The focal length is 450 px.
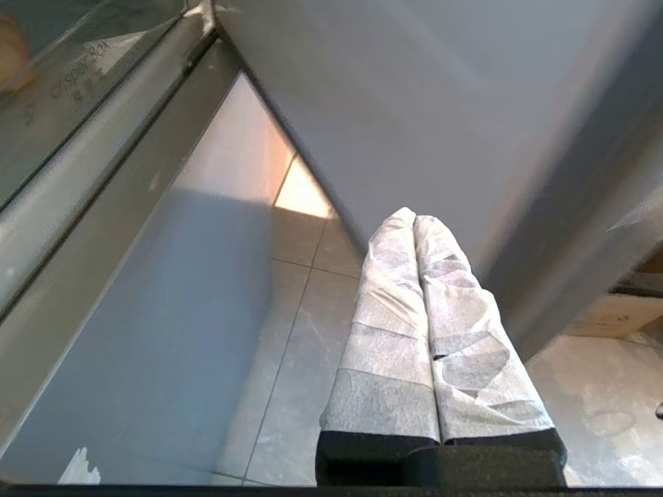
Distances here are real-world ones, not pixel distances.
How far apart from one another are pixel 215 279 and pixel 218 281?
0.059 ft

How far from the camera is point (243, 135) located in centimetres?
78.5

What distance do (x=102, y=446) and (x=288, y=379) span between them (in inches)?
30.74

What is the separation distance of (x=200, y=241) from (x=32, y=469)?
0.350m

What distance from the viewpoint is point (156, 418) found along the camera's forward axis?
0.587 metres

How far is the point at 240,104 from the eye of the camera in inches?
28.96

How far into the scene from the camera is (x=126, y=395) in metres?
0.494

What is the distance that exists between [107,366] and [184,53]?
15.65 inches

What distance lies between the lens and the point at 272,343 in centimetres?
126.9

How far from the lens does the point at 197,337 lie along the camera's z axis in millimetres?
698

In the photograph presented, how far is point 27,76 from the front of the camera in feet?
1.432

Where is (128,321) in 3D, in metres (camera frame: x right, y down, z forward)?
(-0.204, 0.074, 0.476)

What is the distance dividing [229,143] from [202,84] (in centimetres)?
10.7

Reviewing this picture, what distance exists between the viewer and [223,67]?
0.666 m

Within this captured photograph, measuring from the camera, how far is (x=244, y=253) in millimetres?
917

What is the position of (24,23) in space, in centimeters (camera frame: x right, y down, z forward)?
(-27.1, -20.0, 43.2)

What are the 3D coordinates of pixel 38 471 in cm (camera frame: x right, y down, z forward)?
(-22.0, 16.9, 36.0)

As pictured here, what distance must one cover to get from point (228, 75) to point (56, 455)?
0.508 m
